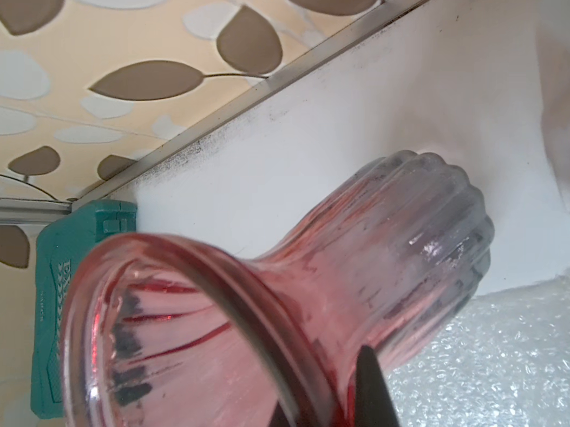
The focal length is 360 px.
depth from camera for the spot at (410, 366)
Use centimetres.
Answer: about 28.9 centimetres
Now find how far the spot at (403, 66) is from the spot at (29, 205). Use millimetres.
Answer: about 644 millimetres
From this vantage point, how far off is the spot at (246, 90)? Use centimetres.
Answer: about 42.7 centimetres
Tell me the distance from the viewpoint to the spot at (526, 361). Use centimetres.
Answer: about 23.9 centimetres
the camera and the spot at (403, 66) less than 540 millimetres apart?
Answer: yes
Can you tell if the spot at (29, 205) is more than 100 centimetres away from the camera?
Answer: no
